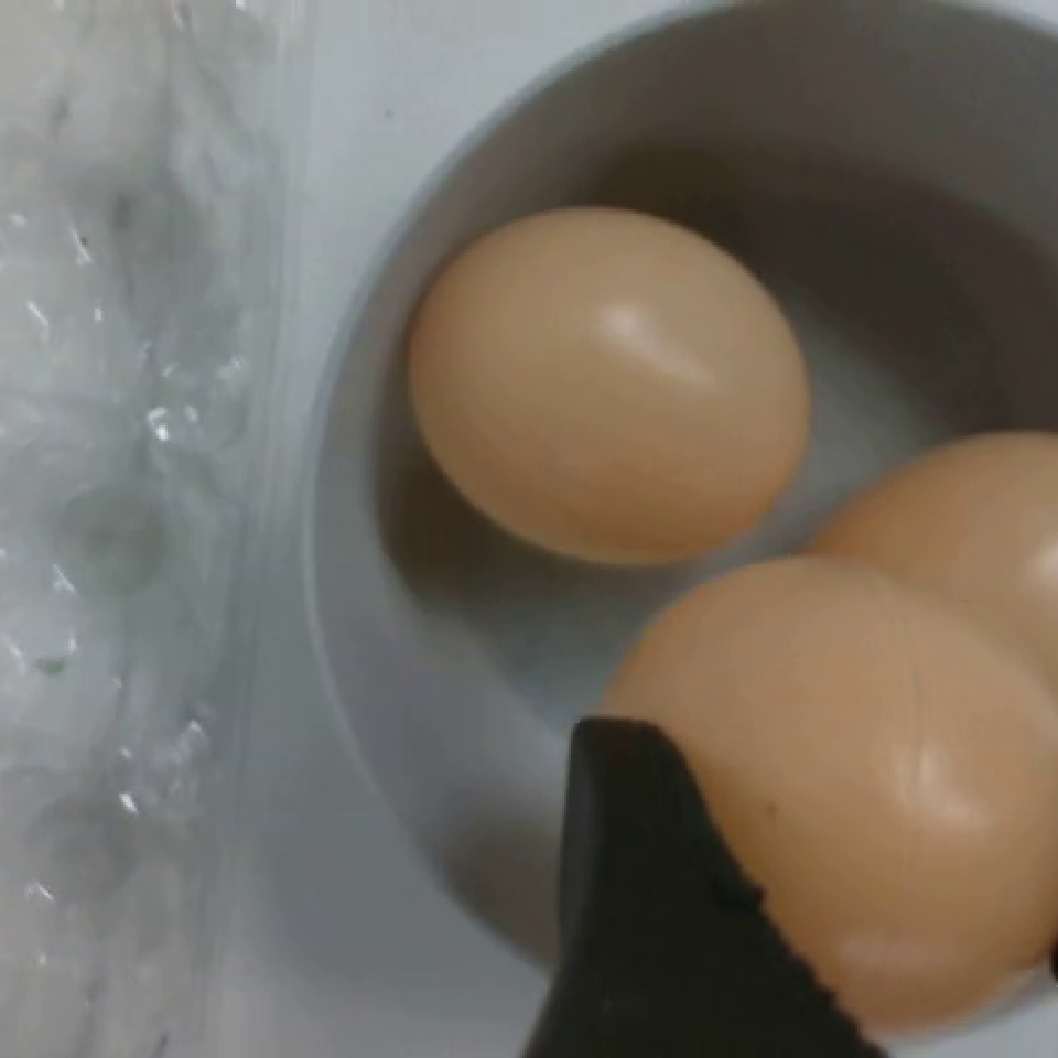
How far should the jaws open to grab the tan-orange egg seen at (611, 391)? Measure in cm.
Around 4.9 centimeters across.
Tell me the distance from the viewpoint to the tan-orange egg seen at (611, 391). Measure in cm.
The tan-orange egg seen at (611, 391) sits about 16.0 centimeters away.
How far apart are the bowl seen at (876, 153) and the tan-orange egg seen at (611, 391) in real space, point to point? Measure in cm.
About 5.2 centimeters, straight-line.
